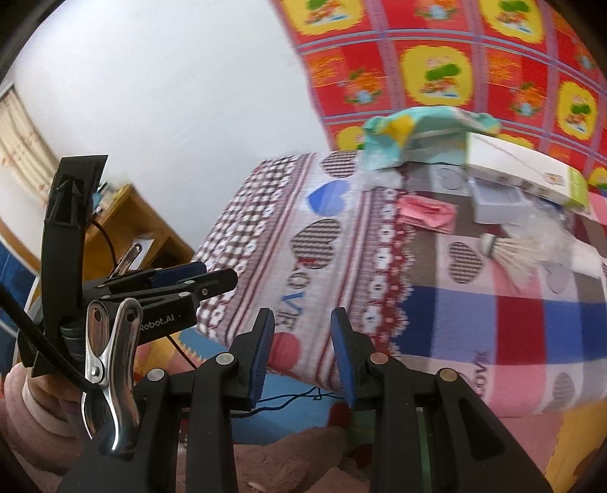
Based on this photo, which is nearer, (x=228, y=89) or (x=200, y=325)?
(x=200, y=325)

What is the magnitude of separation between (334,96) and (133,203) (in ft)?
3.715

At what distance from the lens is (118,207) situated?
34.36 inches

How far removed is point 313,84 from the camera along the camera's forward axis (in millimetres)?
323

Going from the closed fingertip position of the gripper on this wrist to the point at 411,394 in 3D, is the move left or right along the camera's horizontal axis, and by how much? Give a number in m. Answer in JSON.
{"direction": "right", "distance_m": 0.033}

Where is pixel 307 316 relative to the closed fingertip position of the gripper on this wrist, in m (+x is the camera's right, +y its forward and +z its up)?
(0.002, 0.137, -0.035)

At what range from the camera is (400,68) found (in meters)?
0.250

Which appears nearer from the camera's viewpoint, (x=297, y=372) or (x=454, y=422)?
(x=454, y=422)

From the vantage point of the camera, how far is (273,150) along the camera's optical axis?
503 millimetres

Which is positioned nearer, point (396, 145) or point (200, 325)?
point (396, 145)

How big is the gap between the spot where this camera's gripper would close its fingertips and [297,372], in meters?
0.137

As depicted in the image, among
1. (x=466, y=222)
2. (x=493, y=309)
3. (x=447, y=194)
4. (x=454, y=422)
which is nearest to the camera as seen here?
(x=454, y=422)

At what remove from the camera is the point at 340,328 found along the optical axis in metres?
0.102

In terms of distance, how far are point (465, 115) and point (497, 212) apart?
0.125 m

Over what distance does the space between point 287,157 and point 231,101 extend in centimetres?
18.2

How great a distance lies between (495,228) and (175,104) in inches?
27.86

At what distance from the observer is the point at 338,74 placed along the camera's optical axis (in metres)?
0.294

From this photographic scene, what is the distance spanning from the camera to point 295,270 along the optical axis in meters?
0.310

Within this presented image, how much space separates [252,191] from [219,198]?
1.161 feet

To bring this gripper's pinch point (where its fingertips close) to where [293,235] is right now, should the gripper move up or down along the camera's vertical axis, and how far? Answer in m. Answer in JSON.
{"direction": "up", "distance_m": 0.066}

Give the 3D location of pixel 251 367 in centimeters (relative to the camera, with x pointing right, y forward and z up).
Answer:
(-1.9, 7.8, -4.2)

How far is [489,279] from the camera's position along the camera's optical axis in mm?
207

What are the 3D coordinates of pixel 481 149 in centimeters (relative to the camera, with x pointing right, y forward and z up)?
(22.7, 21.4, 13.6)

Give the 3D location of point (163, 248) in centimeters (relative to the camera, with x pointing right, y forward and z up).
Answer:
(-98.9, 143.5, 4.7)

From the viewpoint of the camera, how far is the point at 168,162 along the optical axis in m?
0.656

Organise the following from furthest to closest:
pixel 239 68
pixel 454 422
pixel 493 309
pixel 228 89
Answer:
1. pixel 228 89
2. pixel 239 68
3. pixel 493 309
4. pixel 454 422

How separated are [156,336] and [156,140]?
72.8cm
